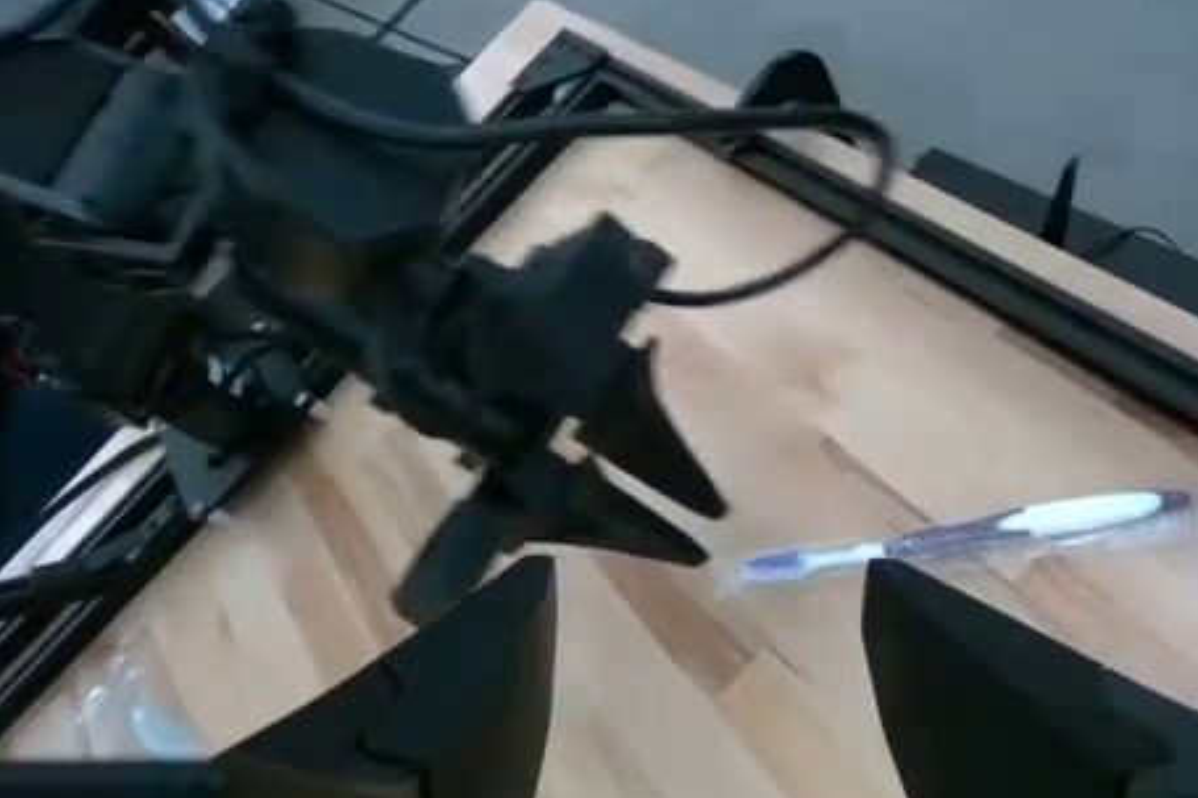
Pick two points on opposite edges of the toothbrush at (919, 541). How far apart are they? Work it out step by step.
Physical size: about 18.8 cm
Endpoints: (744, 567), (1190, 502)
Apparent size = sqrt((1190 - 744)^2 + (567 - 502)^2) = 451 px
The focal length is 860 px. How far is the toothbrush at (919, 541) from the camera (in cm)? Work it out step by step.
Depth = focal length * physical size / apparent size = 860 * 18.8 / 451 = 35.8 cm
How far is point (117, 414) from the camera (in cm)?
54.9
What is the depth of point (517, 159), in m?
0.618
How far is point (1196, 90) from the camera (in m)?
1.350
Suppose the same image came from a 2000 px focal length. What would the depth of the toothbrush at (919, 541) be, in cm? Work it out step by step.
Depth = focal length * physical size / apparent size = 2000 * 18.8 / 451 = 83.4 cm
